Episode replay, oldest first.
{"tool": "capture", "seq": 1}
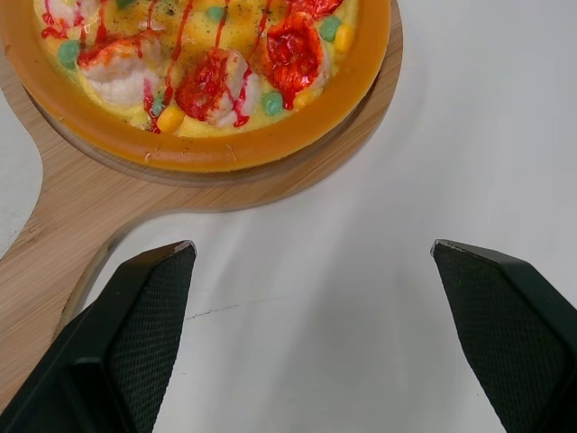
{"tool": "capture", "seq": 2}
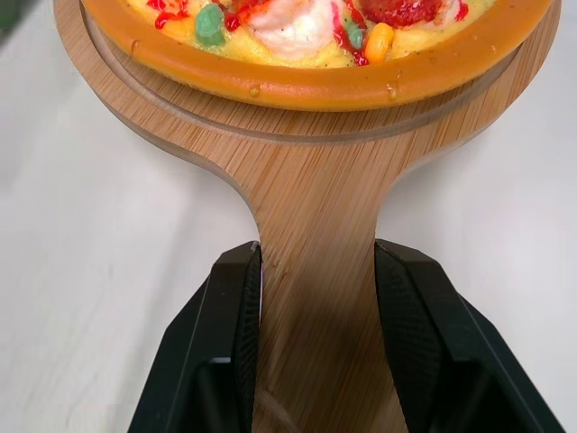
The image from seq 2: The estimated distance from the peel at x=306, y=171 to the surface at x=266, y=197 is 1.4 cm.
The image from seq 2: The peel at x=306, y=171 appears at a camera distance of 10.2 cm.
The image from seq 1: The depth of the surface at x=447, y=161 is 17.7 cm.
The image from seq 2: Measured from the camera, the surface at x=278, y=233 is 9.6 cm away.
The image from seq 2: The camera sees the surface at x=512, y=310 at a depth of 13.6 cm.
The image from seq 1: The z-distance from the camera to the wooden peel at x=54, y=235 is 14.7 cm.
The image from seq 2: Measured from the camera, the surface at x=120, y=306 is 13.6 cm away.
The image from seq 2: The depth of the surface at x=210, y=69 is 9.3 cm.
